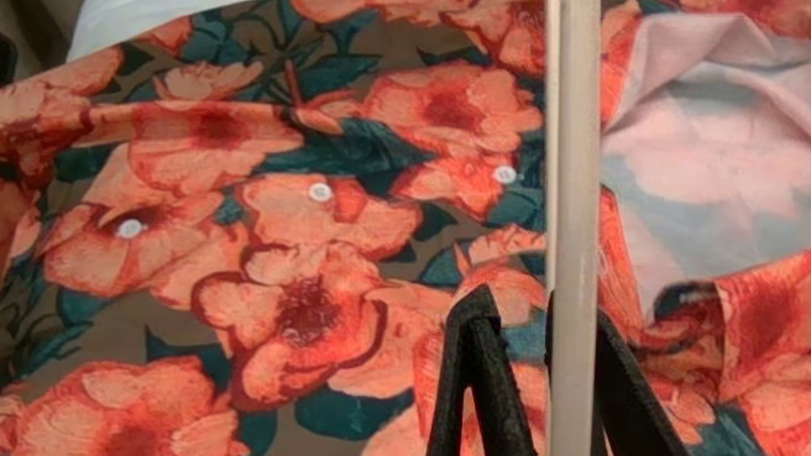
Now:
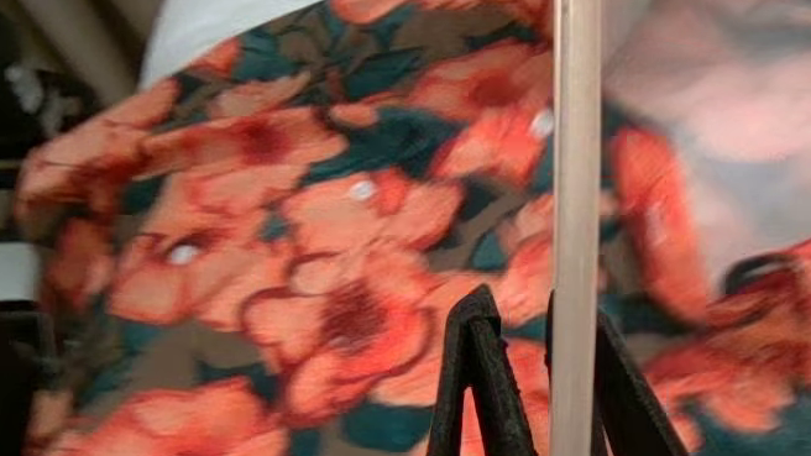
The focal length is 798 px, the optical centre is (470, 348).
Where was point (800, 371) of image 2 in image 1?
[718, 392]
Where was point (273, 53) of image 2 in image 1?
[226, 38]
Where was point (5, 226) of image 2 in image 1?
out of view
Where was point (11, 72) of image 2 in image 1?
out of view
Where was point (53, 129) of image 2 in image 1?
out of view
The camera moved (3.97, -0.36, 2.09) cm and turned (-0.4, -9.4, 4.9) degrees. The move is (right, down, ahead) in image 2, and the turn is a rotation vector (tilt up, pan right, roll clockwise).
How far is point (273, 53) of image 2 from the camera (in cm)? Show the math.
Match in image 1: (226, 38)
Lens distortion: small
Without the rotation = (226, 38) rotated by (0.4, 9.4, -4.9) degrees = (338, 59)
Shift in x = 338 - 273 = 65 px
Pixels from centre = 338 - 470 = -132 px
Depth = (focal length · move right - pixels from centre · move ahead) / shift = (798 · 3.97 - (-132) · 2.09) / 65 = (3168.06 - (-275.88)) / 65 = 3443.94 / 65 = 53.0 cm
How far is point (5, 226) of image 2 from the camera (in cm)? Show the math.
Match in image 1: out of view, so can't triangulate
Estimated depth ≈ 58.0 cm
